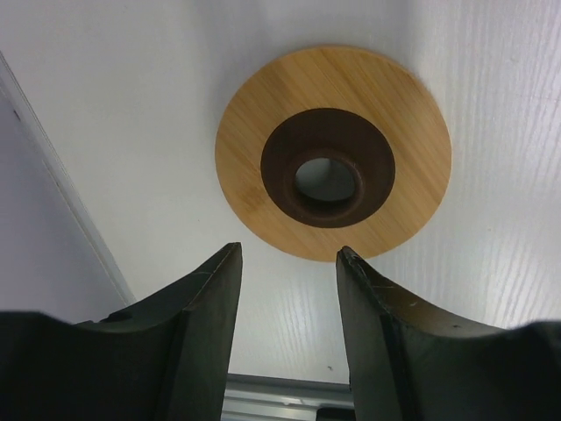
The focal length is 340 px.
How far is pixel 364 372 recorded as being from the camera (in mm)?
93

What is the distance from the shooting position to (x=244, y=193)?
0.626 ft

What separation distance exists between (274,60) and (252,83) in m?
0.015

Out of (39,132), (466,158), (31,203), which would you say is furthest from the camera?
(31,203)

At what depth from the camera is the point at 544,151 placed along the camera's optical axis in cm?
15.9

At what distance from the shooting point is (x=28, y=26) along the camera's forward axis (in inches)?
6.83

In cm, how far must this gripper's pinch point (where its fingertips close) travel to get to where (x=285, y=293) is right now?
10.5

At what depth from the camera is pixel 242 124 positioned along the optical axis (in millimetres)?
170

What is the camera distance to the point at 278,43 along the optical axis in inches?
6.11

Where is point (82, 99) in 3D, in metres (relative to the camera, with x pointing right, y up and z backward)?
(-0.114, 0.063, -0.190)

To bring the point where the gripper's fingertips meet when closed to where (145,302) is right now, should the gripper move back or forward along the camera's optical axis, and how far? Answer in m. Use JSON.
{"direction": "back", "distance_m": 0.063}

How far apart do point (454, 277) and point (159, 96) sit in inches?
7.92

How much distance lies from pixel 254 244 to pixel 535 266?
0.548ft

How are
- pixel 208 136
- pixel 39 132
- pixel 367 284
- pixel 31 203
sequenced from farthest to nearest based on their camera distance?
pixel 31 203, pixel 39 132, pixel 208 136, pixel 367 284

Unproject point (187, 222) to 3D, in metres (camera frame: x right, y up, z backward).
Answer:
(-0.065, -0.007, -0.226)

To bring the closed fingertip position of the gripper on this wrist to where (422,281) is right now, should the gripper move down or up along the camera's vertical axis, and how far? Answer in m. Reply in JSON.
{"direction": "down", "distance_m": 0.025}

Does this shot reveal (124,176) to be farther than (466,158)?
Yes

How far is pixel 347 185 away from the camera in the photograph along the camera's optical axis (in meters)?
0.184

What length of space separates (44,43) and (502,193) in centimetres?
25.0

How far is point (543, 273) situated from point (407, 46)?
0.153 metres

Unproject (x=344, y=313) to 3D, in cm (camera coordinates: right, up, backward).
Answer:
(2.2, -3.8, -12.7)

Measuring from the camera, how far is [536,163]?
0.163m

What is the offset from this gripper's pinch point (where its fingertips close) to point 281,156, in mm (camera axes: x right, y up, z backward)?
(-3, 46, -21)

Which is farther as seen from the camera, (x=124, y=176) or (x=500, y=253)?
(x=124, y=176)

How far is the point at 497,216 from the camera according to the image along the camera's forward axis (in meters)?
0.182

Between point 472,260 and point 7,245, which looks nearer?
point 472,260

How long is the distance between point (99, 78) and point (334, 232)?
0.502 feet
